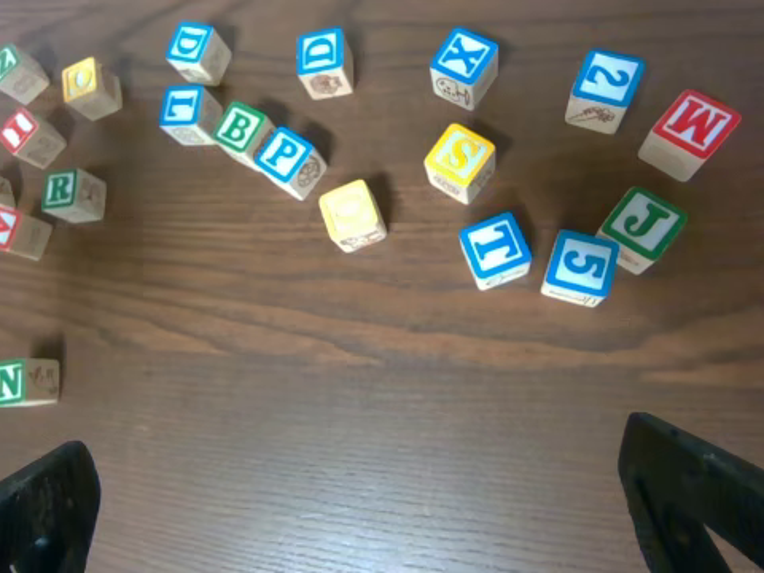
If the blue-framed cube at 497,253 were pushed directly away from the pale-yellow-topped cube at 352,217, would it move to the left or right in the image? right
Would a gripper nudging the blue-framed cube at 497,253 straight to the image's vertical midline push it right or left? left
